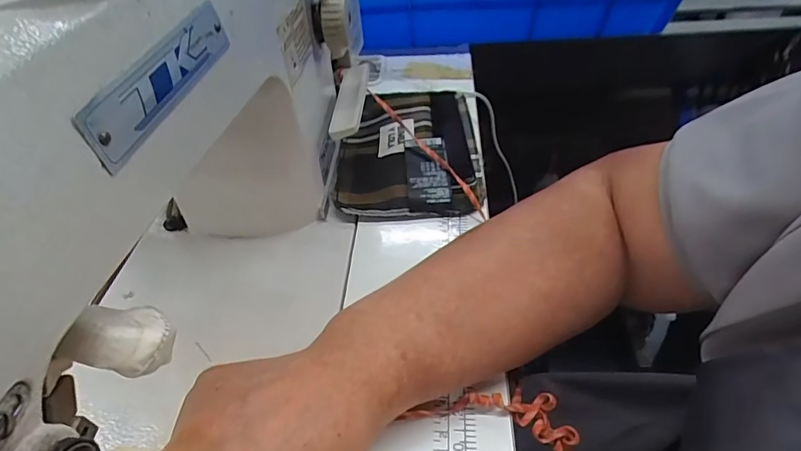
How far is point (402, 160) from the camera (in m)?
0.44
